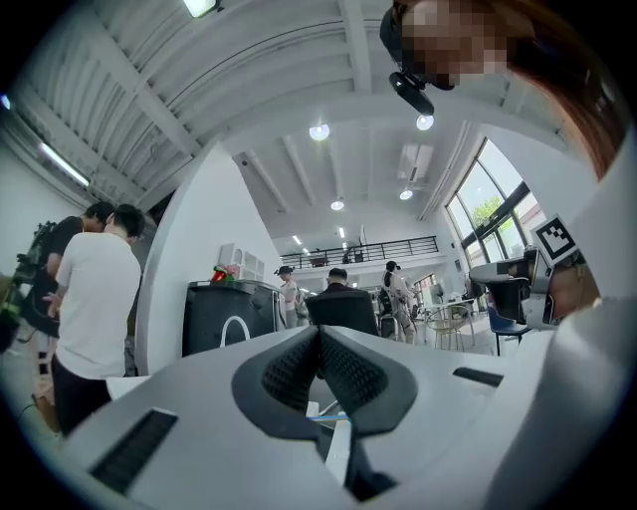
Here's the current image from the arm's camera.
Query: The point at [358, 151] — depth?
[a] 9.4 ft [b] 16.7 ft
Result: [b]
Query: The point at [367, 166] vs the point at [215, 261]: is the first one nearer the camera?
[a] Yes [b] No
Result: [b]
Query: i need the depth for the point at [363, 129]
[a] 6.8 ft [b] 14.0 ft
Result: [b]
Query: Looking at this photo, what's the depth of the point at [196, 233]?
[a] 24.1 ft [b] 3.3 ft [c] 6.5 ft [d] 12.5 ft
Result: [b]
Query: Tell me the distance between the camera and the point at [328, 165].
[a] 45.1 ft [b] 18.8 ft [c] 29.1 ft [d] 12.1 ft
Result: [b]
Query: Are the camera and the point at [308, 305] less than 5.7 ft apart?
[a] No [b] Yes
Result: [b]
